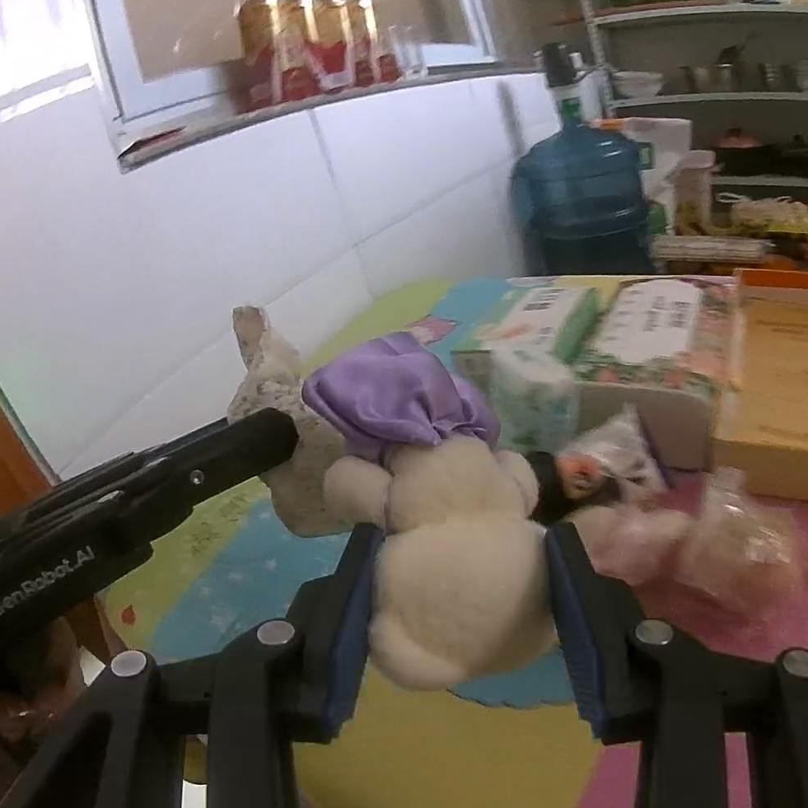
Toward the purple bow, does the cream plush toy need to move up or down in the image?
up
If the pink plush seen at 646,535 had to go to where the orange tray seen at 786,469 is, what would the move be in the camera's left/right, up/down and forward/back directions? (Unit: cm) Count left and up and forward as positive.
(-8.3, 2.1, 2.0)
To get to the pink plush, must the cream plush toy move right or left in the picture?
right
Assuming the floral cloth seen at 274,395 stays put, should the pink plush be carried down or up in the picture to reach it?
up
